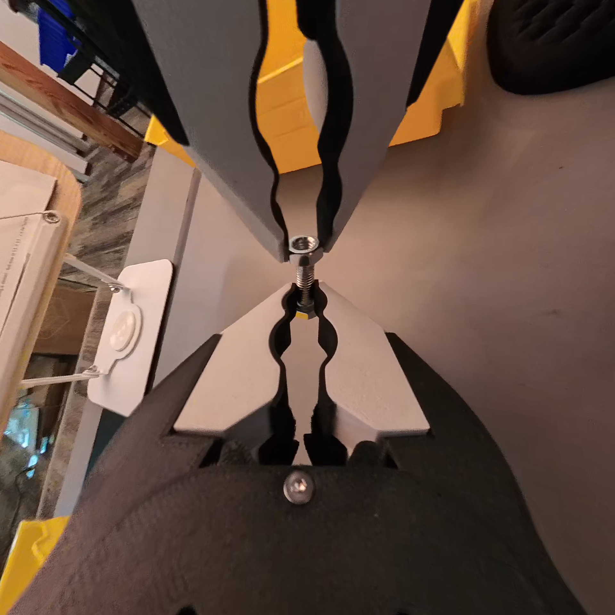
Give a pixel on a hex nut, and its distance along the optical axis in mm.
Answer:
(305, 248), 129 mm

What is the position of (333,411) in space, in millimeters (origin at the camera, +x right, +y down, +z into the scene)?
(7, 28, 70)

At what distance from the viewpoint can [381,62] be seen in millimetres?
68

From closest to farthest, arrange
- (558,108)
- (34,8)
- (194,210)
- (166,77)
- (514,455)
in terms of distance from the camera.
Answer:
(166,77), (514,455), (558,108), (194,210), (34,8)

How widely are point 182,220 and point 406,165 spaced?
1.095 ft

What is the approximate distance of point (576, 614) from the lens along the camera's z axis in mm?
39

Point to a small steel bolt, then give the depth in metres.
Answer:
[303,279], 0.132 metres

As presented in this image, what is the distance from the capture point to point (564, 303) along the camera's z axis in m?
0.151

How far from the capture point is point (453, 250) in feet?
0.623

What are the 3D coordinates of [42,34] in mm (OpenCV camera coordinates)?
(-1471, -1517, 1434)

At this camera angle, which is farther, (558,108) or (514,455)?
(558,108)

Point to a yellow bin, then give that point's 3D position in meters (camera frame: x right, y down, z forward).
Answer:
[289, 100], at (-0.014, -0.161, 0.200)

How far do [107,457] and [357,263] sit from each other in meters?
0.204

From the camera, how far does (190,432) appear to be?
0.064 meters

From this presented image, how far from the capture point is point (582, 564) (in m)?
0.125

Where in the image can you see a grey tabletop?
(466, 266)

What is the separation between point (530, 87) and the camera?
18.3 cm

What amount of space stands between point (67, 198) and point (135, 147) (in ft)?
9.691

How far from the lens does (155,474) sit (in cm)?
5.6

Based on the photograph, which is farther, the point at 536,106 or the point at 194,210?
the point at 194,210

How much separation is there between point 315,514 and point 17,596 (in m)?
0.352
